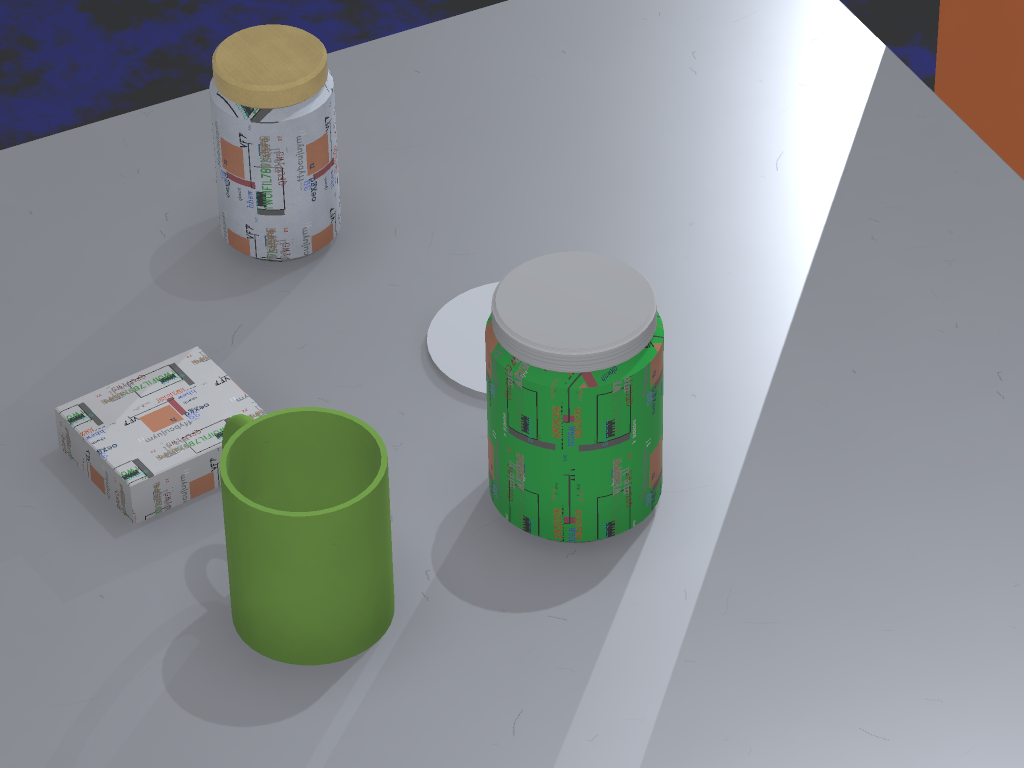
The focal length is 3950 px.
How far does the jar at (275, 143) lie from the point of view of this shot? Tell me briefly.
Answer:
Somewhere near 6.8 feet.
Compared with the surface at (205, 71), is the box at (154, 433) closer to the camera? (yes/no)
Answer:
Yes.
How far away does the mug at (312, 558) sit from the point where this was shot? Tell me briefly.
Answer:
Maybe 6.1 feet.
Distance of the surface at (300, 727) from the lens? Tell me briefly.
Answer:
6.1 feet or so.
